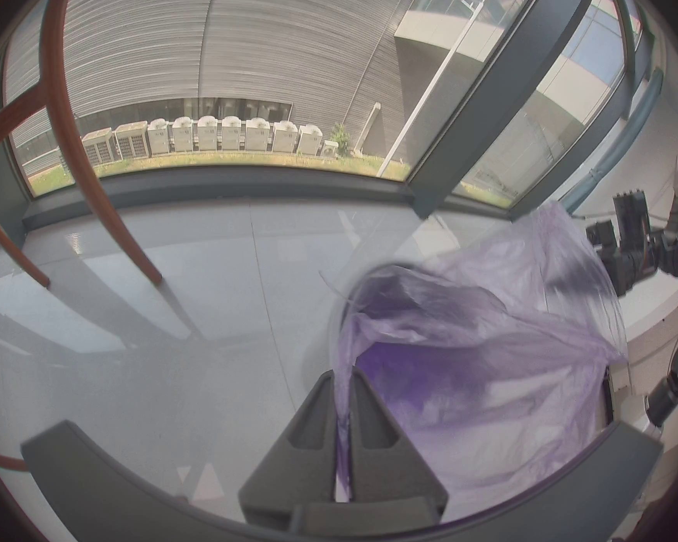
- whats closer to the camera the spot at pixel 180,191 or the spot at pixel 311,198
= spot at pixel 180,191
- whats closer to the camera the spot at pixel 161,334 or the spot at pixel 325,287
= spot at pixel 161,334
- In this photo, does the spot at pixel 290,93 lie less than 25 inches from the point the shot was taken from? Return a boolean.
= True
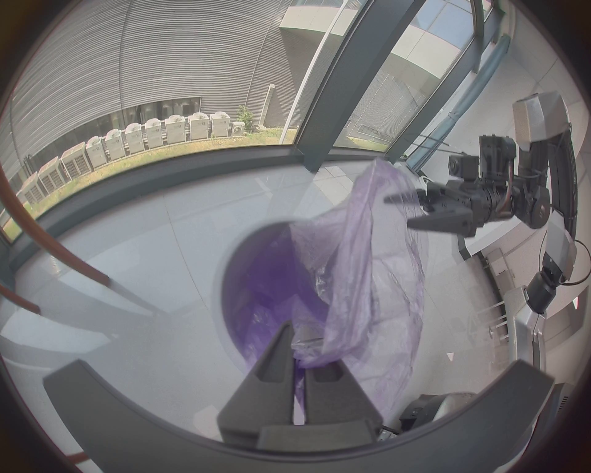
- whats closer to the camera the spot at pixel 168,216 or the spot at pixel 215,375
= spot at pixel 215,375
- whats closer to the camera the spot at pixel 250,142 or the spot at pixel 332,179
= spot at pixel 250,142
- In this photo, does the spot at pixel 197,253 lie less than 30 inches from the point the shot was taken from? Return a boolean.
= True
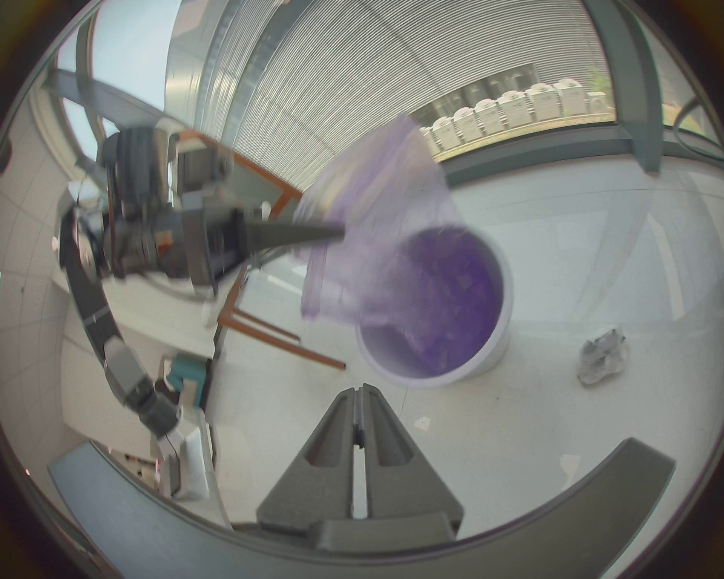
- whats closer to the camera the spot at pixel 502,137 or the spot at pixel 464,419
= spot at pixel 464,419
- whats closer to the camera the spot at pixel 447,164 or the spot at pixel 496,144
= spot at pixel 496,144
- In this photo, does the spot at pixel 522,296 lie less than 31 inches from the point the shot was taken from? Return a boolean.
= True
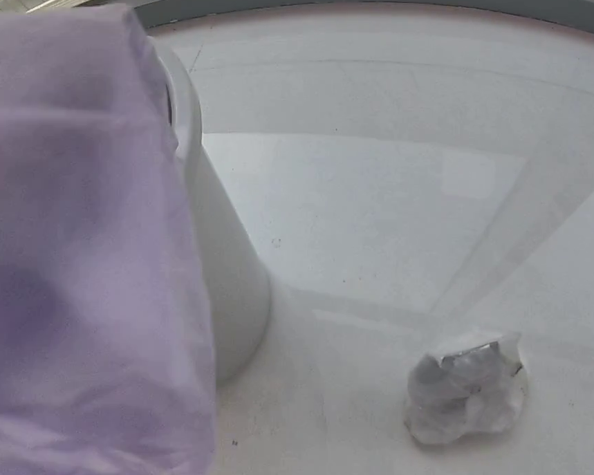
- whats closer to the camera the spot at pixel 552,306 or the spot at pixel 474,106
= spot at pixel 552,306
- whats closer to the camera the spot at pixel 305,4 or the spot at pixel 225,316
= spot at pixel 225,316
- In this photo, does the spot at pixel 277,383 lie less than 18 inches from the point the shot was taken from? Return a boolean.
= True
